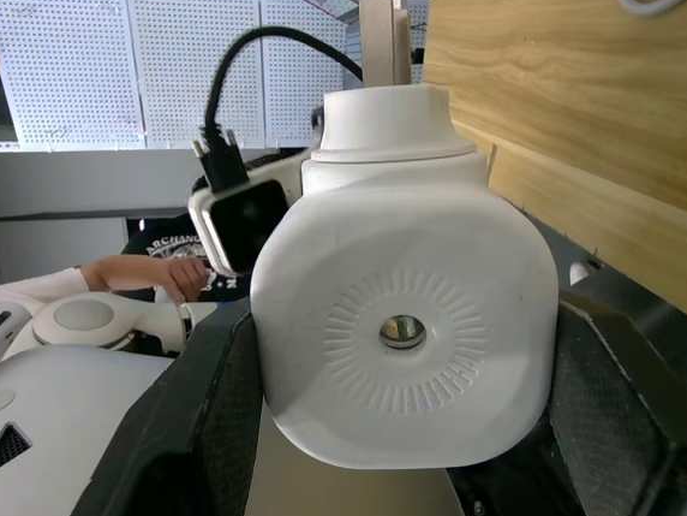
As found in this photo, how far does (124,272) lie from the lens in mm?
896

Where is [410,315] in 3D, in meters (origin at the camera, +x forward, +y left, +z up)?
(0.089, -0.013, -0.011)

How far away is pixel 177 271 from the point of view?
884 mm

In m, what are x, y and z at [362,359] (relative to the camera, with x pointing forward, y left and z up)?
(0.089, -0.004, -0.019)

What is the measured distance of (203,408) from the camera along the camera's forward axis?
64mm

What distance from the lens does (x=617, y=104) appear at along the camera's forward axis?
0.32m

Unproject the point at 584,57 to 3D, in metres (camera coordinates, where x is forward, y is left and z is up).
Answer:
(0.350, -0.186, 0.155)

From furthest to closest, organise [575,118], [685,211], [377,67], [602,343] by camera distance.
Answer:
[575,118] → [685,211] → [377,67] → [602,343]

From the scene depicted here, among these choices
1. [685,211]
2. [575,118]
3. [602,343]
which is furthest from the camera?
[575,118]

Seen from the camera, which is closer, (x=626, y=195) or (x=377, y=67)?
(x=377, y=67)

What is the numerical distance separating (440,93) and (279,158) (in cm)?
16.8

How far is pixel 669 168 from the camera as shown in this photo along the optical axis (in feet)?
0.92

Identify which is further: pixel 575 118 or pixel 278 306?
pixel 575 118

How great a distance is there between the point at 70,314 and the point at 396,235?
375 millimetres

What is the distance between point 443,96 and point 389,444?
0.07 m

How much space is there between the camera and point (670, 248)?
282 mm

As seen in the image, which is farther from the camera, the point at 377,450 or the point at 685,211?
the point at 685,211

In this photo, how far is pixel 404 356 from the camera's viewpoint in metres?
0.09

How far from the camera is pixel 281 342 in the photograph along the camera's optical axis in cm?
8.8

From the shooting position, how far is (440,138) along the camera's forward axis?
0.09m

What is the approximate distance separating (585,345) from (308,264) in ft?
0.16
